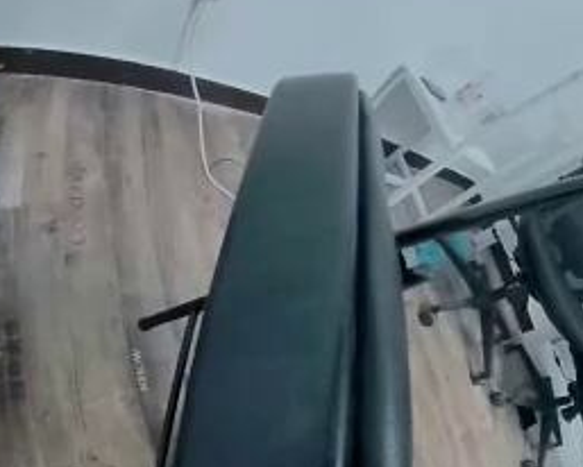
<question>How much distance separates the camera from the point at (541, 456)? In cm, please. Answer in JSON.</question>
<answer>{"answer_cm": 110.8}</answer>
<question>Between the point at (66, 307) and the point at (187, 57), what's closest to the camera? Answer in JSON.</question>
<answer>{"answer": "point at (66, 307)"}</answer>
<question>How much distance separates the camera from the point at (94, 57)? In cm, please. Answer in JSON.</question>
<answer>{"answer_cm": 91.0}</answer>
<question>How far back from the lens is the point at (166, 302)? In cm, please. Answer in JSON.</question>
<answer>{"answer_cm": 75.2}</answer>
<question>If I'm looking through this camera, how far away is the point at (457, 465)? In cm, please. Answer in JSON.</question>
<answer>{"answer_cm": 94.4}</answer>
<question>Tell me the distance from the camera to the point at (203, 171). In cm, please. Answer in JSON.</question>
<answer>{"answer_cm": 101.5}</answer>
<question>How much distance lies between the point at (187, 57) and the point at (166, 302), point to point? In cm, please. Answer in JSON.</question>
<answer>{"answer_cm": 73.0}</answer>
